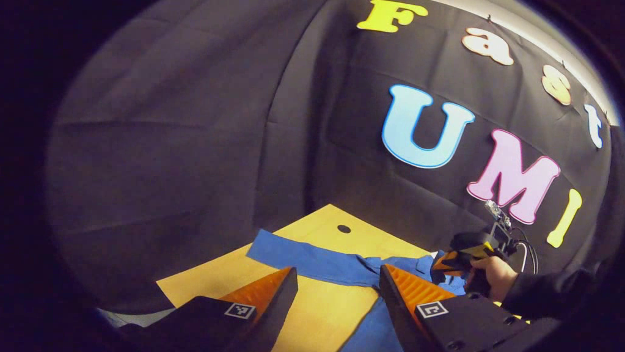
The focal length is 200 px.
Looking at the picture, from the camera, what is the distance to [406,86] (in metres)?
0.608

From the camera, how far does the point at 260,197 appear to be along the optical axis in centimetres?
87.2

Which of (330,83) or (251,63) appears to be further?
(330,83)

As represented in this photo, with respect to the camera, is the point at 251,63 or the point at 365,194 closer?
the point at 251,63

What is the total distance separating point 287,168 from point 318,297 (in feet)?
2.137

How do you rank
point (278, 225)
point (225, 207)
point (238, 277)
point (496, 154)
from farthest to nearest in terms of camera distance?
1. point (278, 225)
2. point (225, 207)
3. point (496, 154)
4. point (238, 277)

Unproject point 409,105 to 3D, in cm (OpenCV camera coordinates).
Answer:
(34.7, -30.4, 61.6)

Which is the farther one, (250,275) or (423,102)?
(423,102)

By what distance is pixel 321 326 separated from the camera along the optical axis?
257 mm

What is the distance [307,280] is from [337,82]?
829 millimetres

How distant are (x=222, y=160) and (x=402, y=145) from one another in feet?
2.194

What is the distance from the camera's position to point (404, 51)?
57.8cm

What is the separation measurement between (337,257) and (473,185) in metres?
0.555

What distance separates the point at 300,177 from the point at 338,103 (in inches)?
16.58

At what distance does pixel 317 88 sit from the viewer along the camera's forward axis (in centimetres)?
78.8

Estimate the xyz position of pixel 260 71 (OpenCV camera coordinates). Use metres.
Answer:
(-0.209, -0.450, 0.626)

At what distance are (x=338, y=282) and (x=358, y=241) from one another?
0.802ft

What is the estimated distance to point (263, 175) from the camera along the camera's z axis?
32.97 inches

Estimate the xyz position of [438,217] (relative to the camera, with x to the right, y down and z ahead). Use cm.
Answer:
(47.5, 17.7, 61.1)

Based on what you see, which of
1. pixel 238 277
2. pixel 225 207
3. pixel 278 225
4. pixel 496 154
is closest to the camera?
pixel 238 277

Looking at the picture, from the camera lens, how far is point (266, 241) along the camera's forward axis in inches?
19.15

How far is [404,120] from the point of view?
2.085 feet

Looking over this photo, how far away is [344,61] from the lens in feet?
2.378
